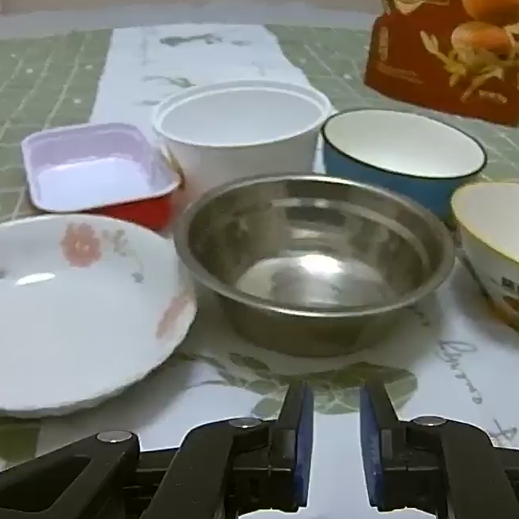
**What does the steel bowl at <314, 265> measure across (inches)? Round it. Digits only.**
6

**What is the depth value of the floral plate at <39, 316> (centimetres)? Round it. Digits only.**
34

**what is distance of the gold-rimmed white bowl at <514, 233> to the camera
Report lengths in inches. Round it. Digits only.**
17

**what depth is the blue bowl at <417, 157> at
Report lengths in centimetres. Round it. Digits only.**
53

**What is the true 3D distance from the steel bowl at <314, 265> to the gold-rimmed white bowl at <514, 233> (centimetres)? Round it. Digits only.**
15

